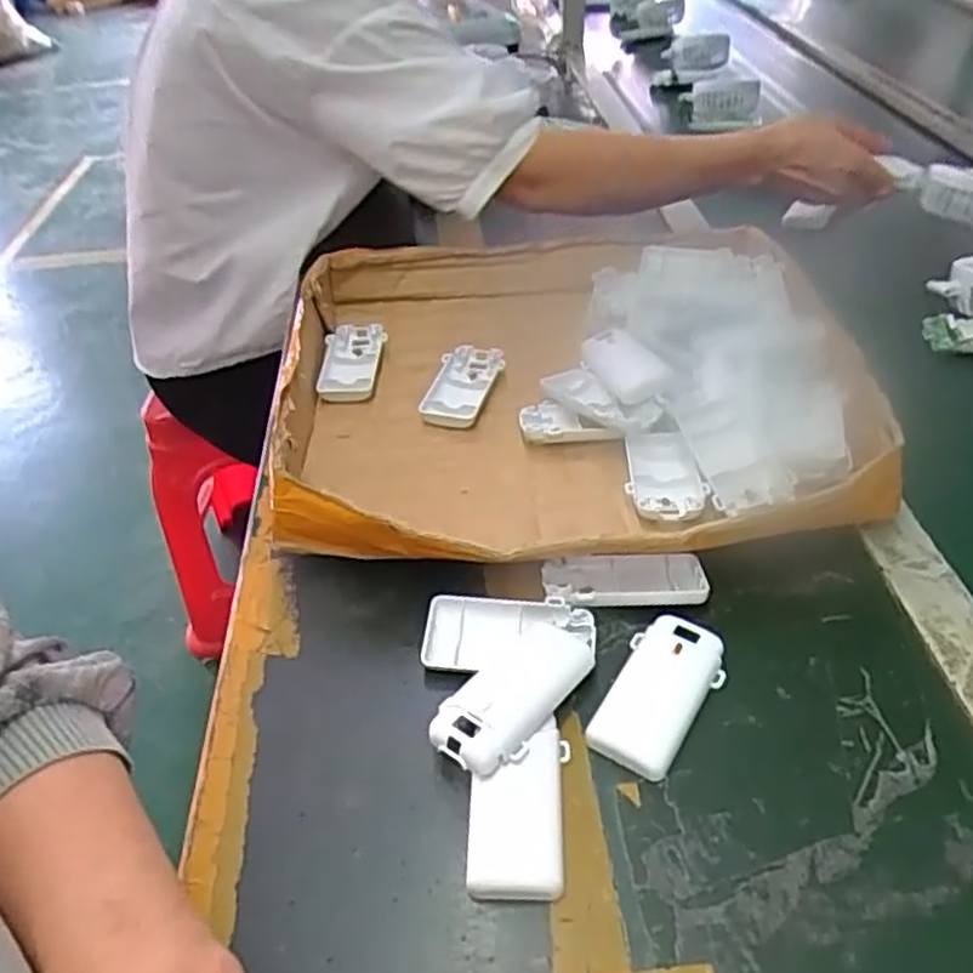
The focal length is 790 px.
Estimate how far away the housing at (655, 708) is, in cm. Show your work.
Opposite edges: (698, 624), (620, 765)
True span ~ 8.7 cm
Apparent span = sqrt((698 - 620)**2 + (765 - 624)**2) = 161 px
Depth = focal length * true span / apparent span = 790 * 8.7 / 161 = 42.7 cm
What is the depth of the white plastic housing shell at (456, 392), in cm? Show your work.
Opposite edges: (480, 348), (441, 427)
True span ~ 7.1 cm
Apparent span = sqrt((480 - 441)**2 + (427 - 348)**2) = 88 px
Depth = focal length * true span / apparent span = 790 * 7.1 / 88 = 63.7 cm
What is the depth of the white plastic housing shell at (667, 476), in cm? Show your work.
Opposite edges: (667, 432), (667, 521)
True span ~ 6.1 cm
Apparent span = 521 - 432 = 89 px
Depth = focal length * true span / apparent span = 790 * 6.1 / 89 = 54.1 cm
